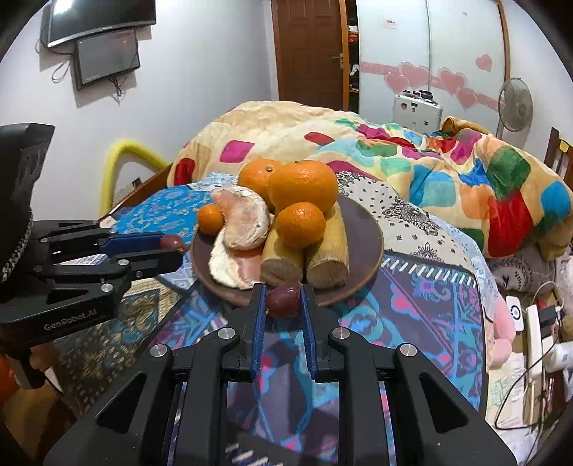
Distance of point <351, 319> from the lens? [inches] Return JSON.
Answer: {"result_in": 6.4}
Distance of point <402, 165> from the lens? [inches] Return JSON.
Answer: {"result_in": 17.4}
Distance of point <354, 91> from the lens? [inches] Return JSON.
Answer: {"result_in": 61.0}
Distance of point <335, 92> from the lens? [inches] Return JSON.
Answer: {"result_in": 80.7}
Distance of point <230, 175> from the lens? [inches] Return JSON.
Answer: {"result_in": 18.9}
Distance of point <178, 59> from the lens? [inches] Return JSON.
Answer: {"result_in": 42.0}
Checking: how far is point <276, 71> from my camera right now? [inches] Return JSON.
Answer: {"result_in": 84.3}
